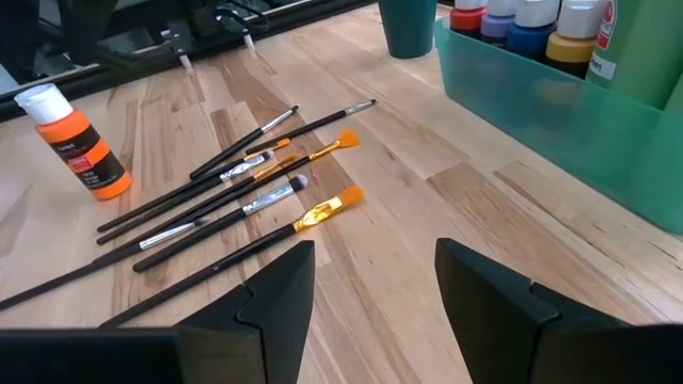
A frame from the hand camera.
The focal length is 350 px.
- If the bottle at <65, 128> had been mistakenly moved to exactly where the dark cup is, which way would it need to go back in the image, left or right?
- Left
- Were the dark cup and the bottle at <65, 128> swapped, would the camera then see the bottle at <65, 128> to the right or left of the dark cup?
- Right
